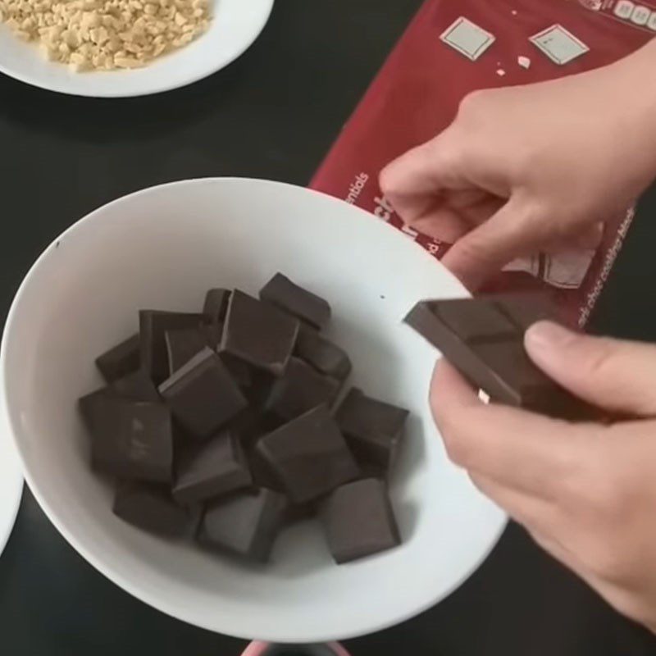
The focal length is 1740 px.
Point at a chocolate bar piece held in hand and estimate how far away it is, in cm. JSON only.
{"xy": [495, 350], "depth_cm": 50.6}
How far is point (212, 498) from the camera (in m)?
0.549
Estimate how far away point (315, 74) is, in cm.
71.2
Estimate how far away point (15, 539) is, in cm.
56.8
